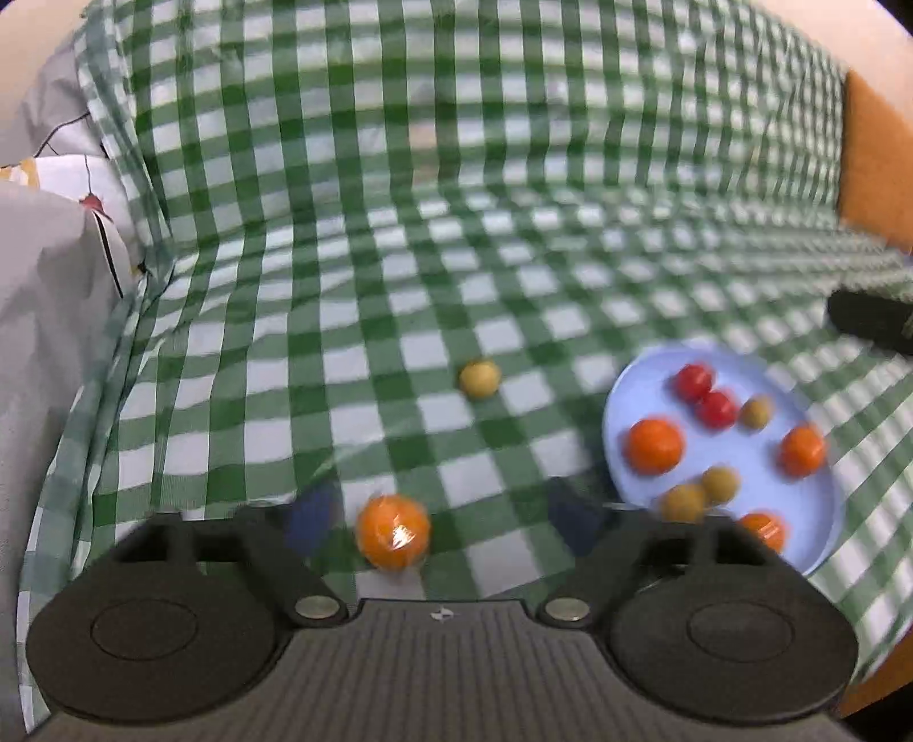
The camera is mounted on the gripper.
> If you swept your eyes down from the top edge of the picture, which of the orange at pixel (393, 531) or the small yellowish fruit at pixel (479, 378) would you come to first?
the small yellowish fruit
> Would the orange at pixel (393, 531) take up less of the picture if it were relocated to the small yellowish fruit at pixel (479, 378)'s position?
yes
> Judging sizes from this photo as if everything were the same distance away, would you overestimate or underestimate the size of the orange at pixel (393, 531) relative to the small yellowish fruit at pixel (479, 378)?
overestimate
